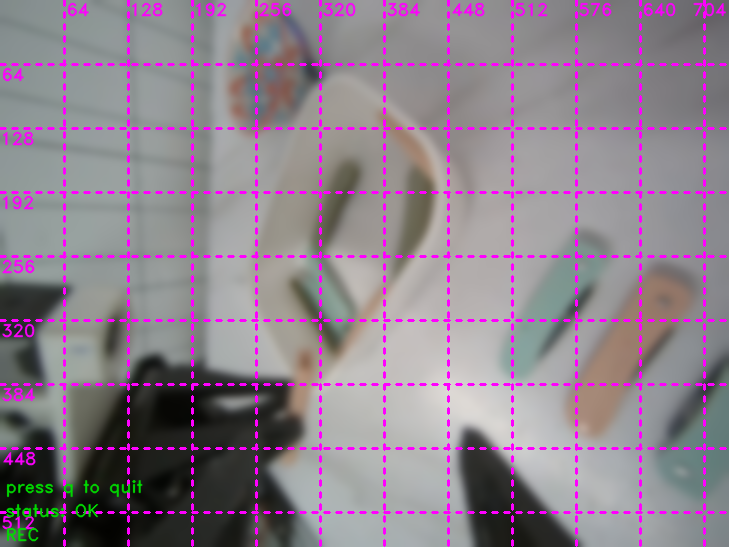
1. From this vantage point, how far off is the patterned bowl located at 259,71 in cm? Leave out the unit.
36.8
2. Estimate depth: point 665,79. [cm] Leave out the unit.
16.4
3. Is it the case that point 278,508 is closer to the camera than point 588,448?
No
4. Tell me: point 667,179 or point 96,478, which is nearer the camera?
point 96,478
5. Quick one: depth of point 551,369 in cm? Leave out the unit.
21.1
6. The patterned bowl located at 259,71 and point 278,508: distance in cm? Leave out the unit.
56.8
